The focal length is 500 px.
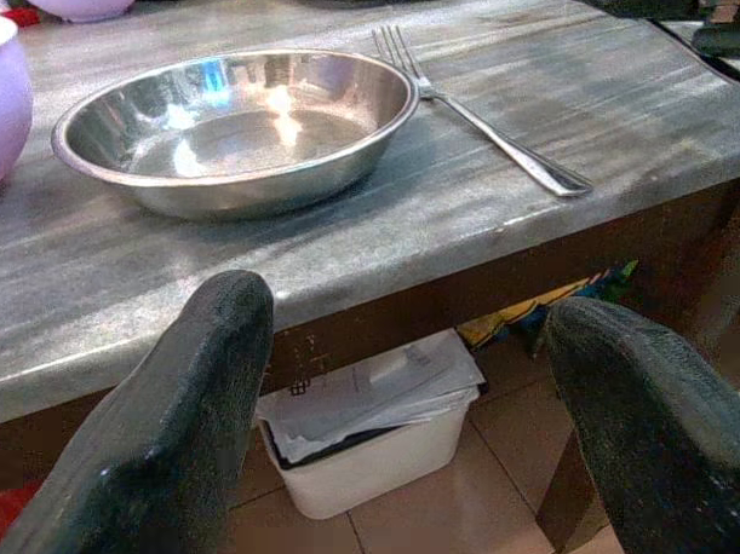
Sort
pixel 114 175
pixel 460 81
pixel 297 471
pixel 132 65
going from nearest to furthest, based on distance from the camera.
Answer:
pixel 114 175 → pixel 460 81 → pixel 132 65 → pixel 297 471

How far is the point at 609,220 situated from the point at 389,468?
0.699 meters

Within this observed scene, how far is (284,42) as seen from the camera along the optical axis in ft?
1.388

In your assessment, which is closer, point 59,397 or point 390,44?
point 59,397

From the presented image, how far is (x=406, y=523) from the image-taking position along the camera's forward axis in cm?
82.8

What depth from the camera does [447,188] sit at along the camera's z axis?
22.3 cm

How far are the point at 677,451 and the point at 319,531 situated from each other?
0.873 metres

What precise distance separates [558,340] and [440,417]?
27.56 inches

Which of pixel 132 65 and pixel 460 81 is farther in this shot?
pixel 132 65

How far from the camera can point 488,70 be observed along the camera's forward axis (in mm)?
341

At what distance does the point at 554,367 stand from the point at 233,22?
51.6 centimetres

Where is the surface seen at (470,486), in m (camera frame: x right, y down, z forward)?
(0.178, 0.372, 0.868)

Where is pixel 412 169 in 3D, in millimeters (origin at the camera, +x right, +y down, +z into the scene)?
(20, -51, 236)

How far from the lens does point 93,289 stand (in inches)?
7.15

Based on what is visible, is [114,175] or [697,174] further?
[697,174]

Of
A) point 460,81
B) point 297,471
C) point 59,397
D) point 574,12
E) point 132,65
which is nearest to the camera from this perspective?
point 59,397

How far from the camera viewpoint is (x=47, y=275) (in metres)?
0.190

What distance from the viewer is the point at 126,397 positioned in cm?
6.3

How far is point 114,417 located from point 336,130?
219 millimetres

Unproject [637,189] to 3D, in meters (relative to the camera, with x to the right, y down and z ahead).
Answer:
(0.122, -0.040, 0.222)

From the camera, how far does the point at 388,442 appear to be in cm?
75.1

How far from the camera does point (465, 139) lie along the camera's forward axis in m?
0.258

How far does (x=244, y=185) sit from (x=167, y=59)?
0.295 metres
